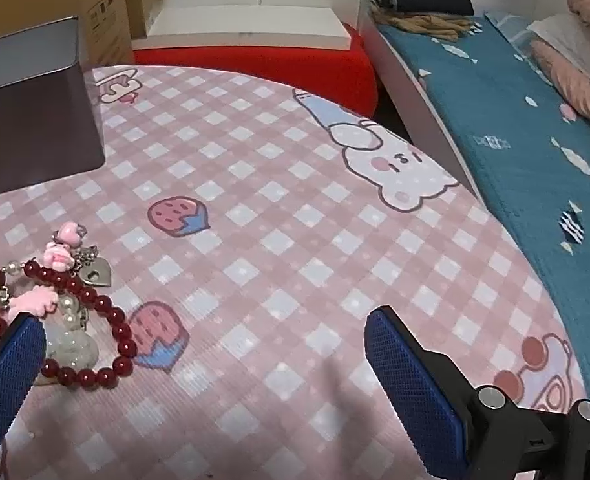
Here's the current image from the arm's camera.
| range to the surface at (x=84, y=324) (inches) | 6 |
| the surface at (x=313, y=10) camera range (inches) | 51 |
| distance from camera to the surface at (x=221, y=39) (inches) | 43 |
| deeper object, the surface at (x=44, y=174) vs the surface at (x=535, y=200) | surface at (x=535, y=200) |
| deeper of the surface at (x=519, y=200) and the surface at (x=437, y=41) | surface at (x=437, y=41) |
